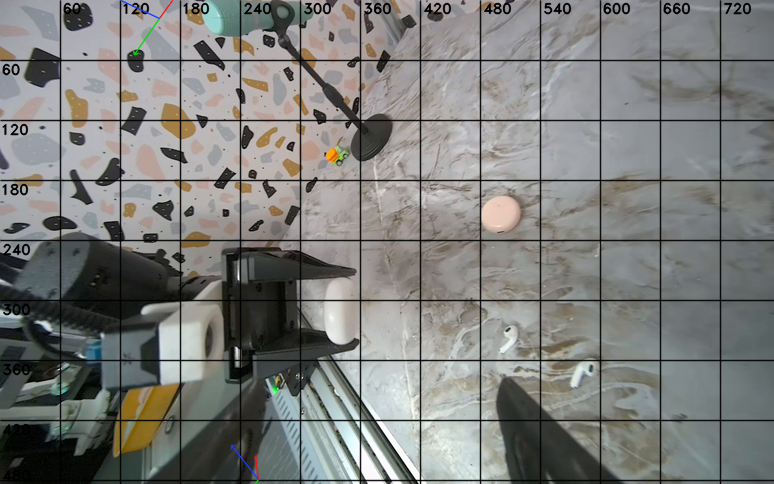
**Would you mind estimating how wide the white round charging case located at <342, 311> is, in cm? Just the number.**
2.5

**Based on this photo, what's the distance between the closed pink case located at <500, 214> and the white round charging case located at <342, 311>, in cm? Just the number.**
25.6

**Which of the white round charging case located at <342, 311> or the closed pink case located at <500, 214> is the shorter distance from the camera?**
white round charging case

